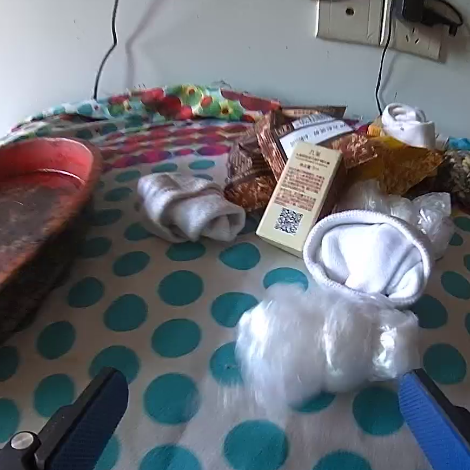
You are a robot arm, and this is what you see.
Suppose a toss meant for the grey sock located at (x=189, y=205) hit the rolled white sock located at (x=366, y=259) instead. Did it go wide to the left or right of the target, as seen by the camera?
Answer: right
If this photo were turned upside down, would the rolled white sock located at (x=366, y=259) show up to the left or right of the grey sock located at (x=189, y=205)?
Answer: left
